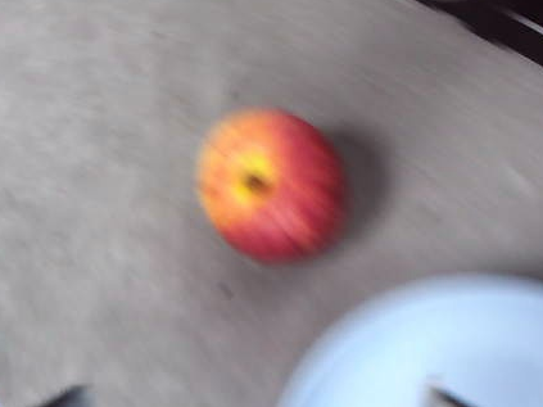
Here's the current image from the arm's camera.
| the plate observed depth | 10.7 inches |
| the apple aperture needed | 3.0 inches |
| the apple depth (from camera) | 11.1 inches |
